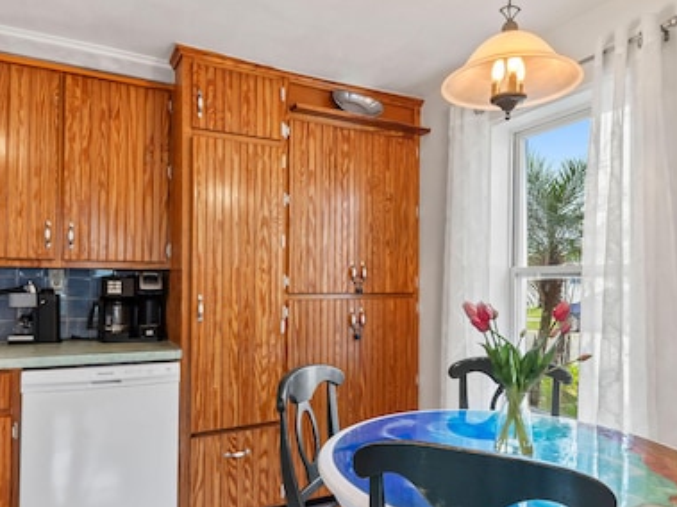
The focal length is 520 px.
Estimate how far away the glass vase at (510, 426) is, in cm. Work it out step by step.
Opposite edges: (523, 394), (518, 455)
Real span ≈ 18.1 cm
Span in pixels = sqrt((523 - 518)^2 + (455 - 394)^2) = 61 px
Distance from the camera = focal length * real span / span in pixels = 520 * 18.1 / 61 = 154.3 cm
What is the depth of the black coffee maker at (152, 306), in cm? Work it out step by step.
Opposite edges: (151, 272), (151, 339)
Real span ≈ 37.5 cm
Span in pixels = 339 - 272 = 67 px
Distance from the camera = focal length * real span / span in pixels = 520 * 37.5 / 67 = 291.0 cm
